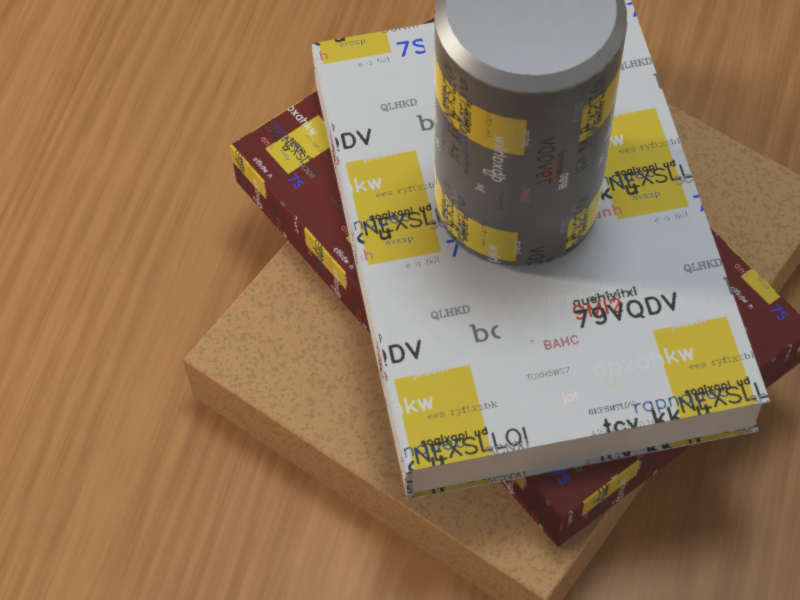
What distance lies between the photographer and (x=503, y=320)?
0.655 m

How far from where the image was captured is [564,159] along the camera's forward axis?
602mm

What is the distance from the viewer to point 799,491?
71.7 cm

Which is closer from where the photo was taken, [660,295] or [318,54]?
[660,295]

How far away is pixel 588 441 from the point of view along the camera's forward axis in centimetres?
63.9

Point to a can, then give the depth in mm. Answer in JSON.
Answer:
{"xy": [523, 122], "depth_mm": 578}

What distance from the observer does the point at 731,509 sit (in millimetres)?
713

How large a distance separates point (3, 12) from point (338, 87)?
9.14 inches

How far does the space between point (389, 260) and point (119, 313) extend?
0.158 metres

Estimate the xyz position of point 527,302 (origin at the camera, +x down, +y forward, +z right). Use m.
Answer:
(0.001, 0.658, 0.050)

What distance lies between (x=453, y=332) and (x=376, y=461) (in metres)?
0.071

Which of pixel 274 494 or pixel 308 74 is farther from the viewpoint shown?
pixel 308 74

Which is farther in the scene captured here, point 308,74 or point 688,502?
point 308,74

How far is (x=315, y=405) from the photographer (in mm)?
701

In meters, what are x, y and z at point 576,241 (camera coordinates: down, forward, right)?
(-0.023, 0.661, 0.069)

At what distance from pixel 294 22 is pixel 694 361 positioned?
1.011ft

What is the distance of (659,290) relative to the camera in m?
0.660

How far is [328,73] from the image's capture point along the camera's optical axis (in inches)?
28.17
